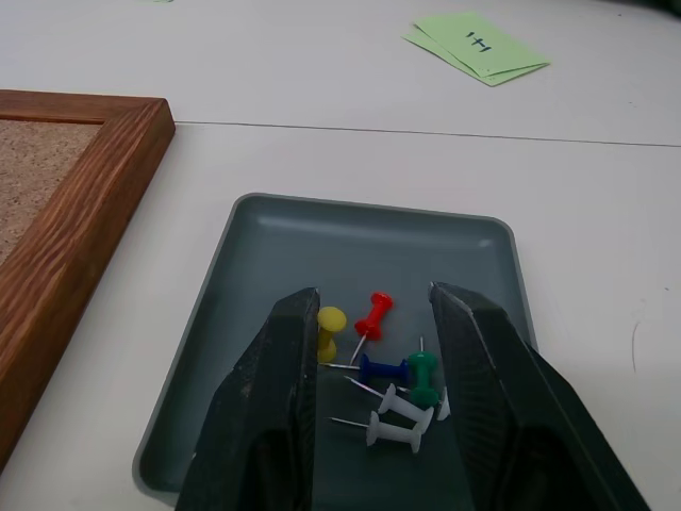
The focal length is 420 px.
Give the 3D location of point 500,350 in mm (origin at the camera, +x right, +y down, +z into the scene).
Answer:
(26, 15, 66)

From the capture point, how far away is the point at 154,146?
0.535ft

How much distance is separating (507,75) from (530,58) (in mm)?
31

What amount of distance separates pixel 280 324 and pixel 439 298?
0.039m

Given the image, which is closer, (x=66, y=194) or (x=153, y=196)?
(x=66, y=194)

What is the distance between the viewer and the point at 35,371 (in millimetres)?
104

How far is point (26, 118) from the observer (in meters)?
0.160

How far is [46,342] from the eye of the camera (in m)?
0.107

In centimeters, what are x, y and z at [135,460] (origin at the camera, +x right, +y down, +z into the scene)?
(-4.4, 4.5, 9.1)

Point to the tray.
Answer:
(342, 244)

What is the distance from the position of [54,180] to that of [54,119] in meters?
0.037

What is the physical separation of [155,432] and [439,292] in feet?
0.244

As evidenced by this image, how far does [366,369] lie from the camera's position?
115 mm

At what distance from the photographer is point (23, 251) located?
11.7 cm

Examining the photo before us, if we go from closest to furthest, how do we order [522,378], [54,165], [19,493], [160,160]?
[522,378], [19,493], [54,165], [160,160]

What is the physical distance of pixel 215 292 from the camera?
0.420 ft

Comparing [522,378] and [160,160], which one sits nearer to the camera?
[522,378]

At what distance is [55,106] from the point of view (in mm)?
164
